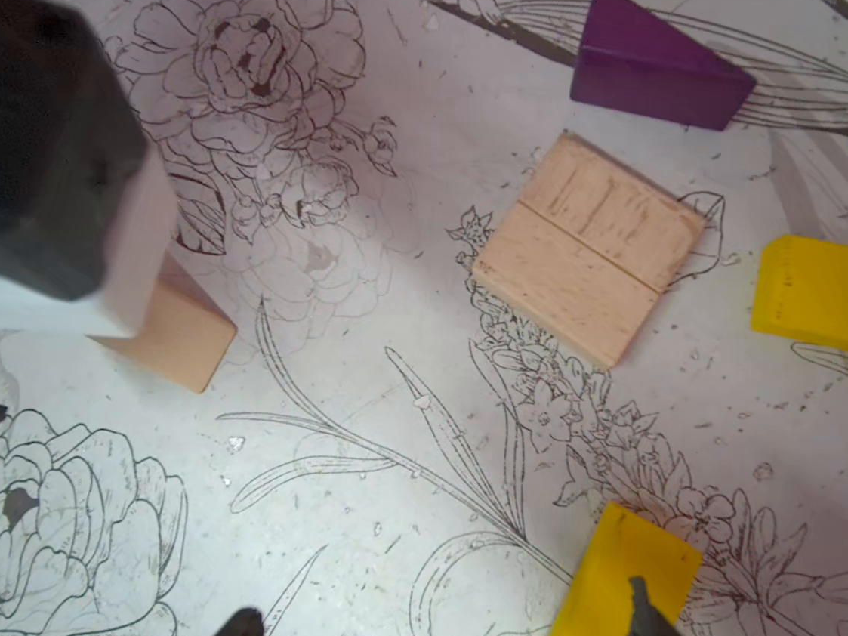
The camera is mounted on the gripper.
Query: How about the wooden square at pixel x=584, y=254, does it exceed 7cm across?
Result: no
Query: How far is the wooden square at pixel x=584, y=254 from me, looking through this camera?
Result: approx. 17.9cm
